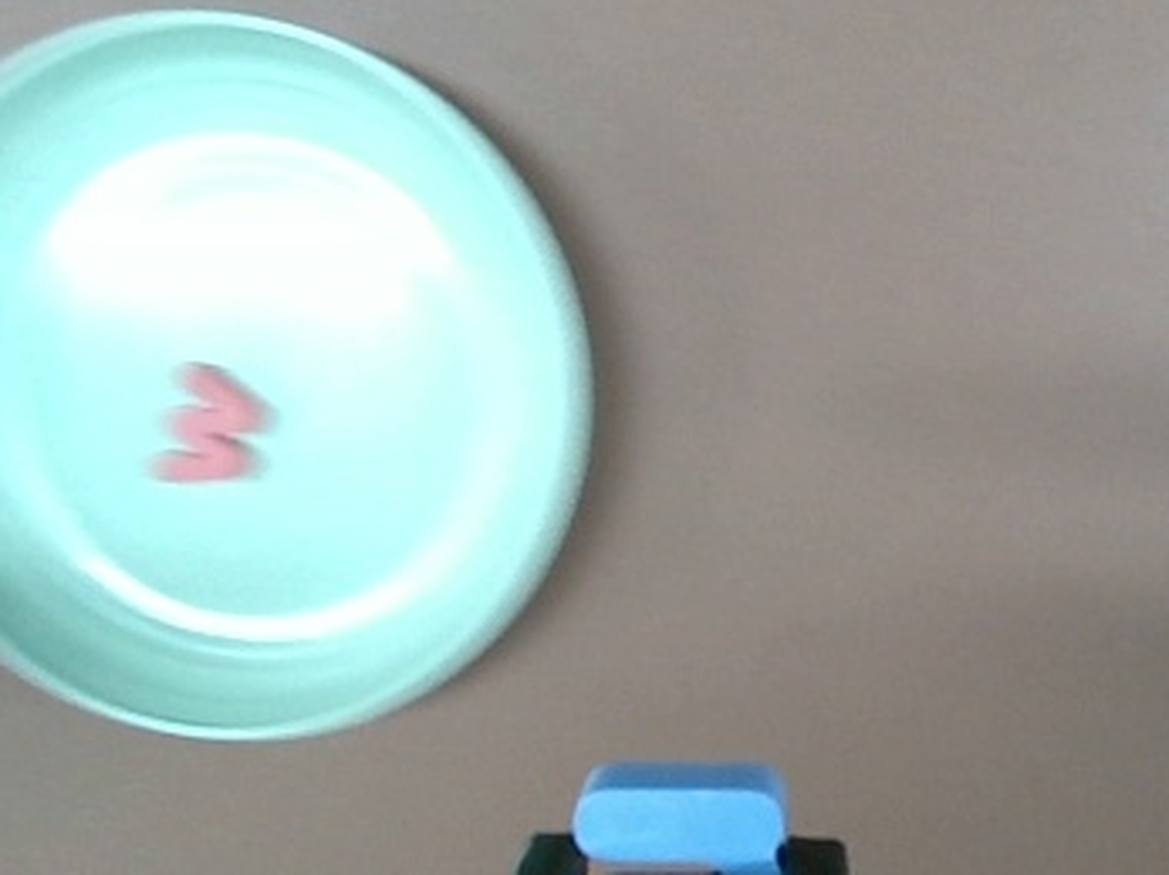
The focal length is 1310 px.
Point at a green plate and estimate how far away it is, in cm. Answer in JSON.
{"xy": [217, 349], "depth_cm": 37.7}
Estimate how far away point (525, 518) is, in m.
0.366
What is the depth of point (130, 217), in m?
0.371
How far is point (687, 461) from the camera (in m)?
0.388
